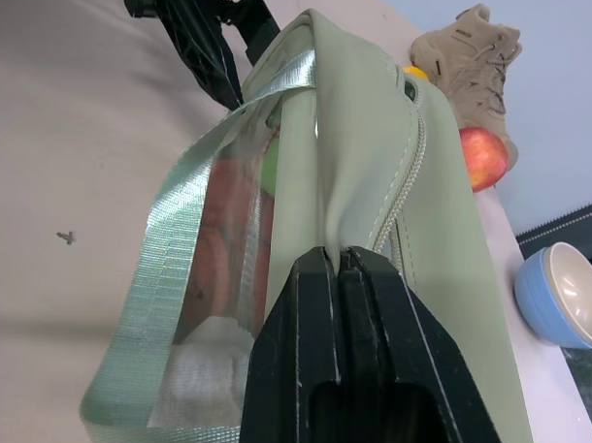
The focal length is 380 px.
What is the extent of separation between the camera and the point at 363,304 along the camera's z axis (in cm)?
7.0

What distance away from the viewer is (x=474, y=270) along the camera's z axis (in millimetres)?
122

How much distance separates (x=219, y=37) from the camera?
0.200m

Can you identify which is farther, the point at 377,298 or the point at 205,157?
the point at 205,157

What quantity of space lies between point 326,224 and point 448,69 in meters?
0.530

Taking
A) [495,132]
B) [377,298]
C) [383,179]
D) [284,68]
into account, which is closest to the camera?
[377,298]

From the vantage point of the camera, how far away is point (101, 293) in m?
0.190

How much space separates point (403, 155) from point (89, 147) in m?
0.194

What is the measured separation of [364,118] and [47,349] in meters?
0.168

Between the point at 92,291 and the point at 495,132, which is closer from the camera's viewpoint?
the point at 92,291

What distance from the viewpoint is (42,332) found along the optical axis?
17.1 cm

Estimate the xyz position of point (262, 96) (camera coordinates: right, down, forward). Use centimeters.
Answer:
(-1.3, -5.0, 15.2)

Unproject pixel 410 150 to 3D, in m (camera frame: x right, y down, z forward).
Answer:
(0.036, -0.022, 0.120)

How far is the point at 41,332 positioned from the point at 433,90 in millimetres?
207

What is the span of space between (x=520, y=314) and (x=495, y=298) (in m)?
0.402

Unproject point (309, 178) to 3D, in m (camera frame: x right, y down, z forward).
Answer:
(0.004, -0.013, 0.118)

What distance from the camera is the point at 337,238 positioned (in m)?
0.098

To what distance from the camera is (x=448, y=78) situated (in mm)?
535

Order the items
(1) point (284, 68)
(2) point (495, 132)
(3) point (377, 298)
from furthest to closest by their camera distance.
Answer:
(2) point (495, 132), (1) point (284, 68), (3) point (377, 298)

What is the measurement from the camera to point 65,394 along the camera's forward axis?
0.534 feet

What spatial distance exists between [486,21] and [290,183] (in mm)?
543

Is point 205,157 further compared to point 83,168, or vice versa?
point 83,168

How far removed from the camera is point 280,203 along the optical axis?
117 mm
